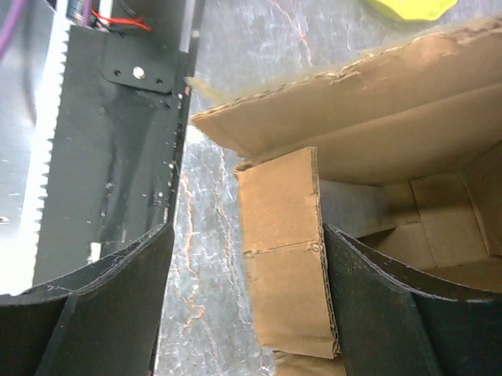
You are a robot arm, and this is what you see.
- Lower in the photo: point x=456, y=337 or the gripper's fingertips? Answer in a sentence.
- In the photo, point x=456, y=337 appears lower than the gripper's fingertips.
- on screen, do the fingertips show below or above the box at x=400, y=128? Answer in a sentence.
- In the camera image, the fingertips are below the box at x=400, y=128.
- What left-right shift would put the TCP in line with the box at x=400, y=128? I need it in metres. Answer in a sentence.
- The left/right displacement of the box at x=400, y=128 relative to the tool tip is 0.079 metres to the right.
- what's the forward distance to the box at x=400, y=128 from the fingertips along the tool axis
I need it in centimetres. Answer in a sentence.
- The fingertips would draw level with the box at x=400, y=128 after a forward move of 4.2 centimetres.
